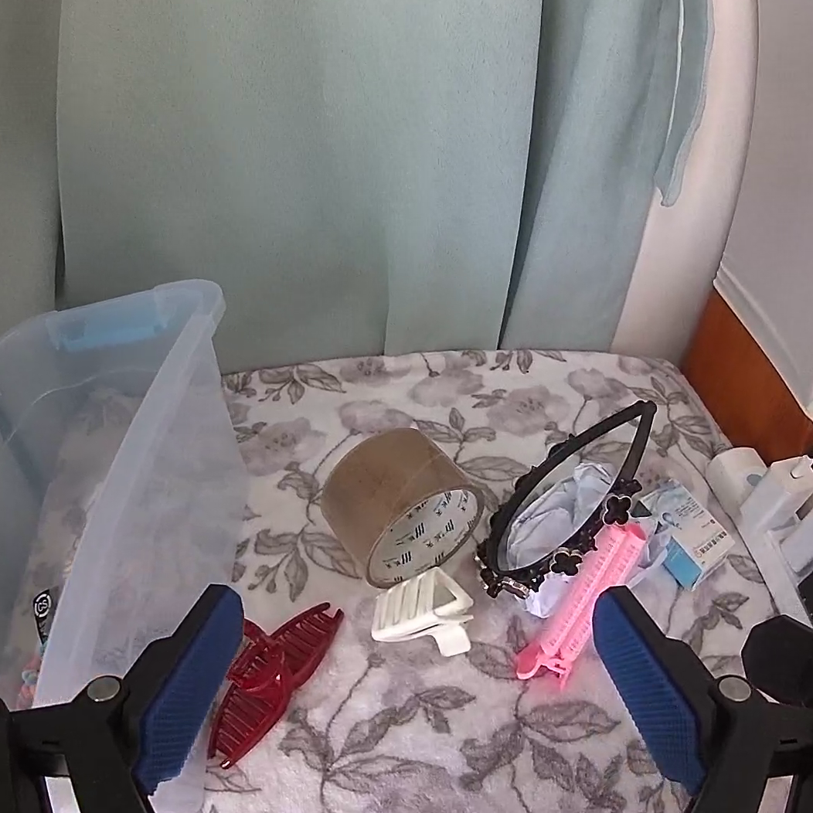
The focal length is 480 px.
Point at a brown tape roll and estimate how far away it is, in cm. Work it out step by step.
Pixel: (398, 503)
Edge pixels: (342, 543), (455, 465)
Apparent size = sqrt((455 - 342)^2 + (543 - 465)^2) = 137 px
Actual size: about 7.8 cm
Depth = focal length * actual size / apparent size = 480 * 7.8 / 137 = 27.3 cm
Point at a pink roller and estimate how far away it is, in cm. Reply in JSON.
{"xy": [608, 566], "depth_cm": 21.7}
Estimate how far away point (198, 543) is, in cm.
25.0
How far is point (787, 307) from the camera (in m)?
0.282
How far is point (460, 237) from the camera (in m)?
0.338
